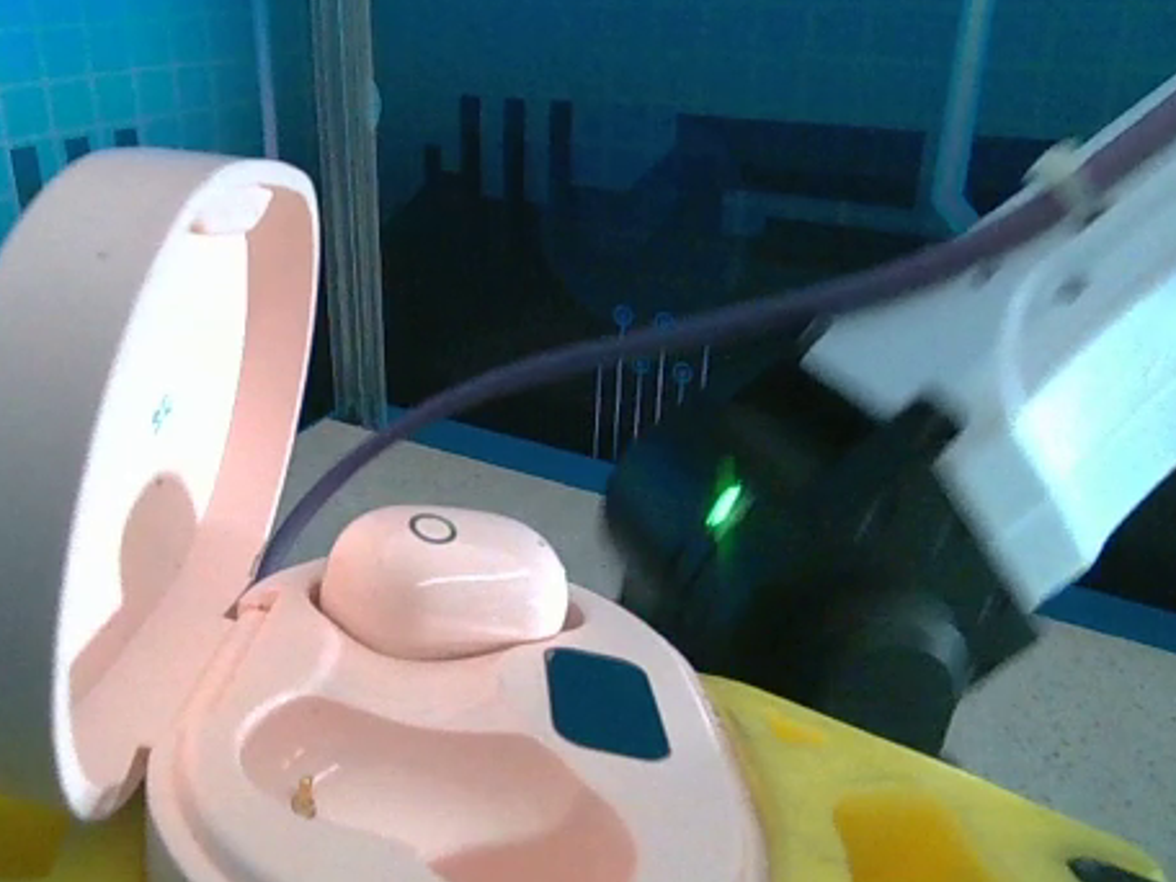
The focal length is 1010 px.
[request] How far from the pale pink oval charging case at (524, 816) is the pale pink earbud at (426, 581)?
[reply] 2.1 cm.
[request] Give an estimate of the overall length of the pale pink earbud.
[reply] 2.0 cm.
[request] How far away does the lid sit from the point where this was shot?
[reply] 7.9 cm.
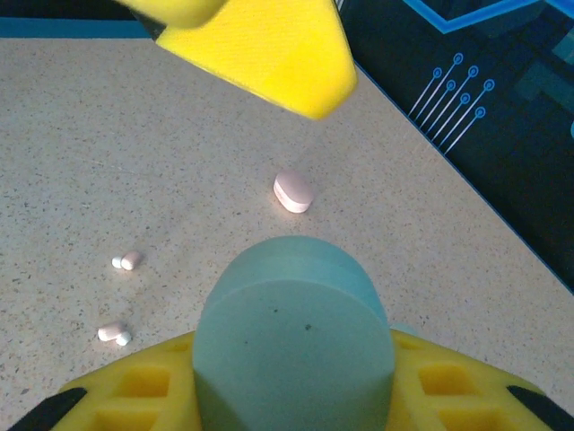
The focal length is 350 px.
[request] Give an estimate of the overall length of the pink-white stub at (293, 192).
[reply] 5.9 cm.
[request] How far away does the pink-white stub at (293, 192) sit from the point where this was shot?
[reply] 44.1 cm.
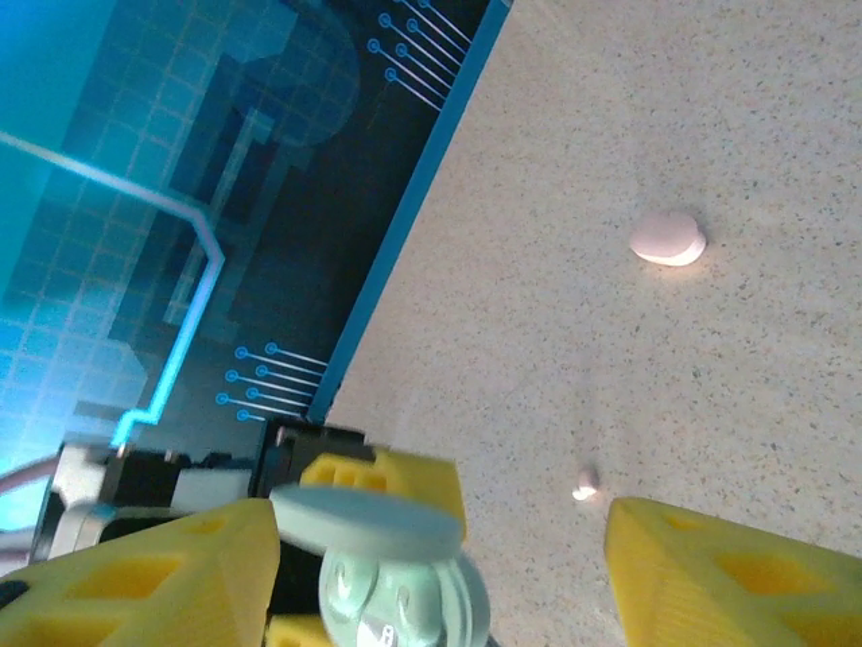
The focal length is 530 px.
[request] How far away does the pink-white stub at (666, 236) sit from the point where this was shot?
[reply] 42.1 cm.
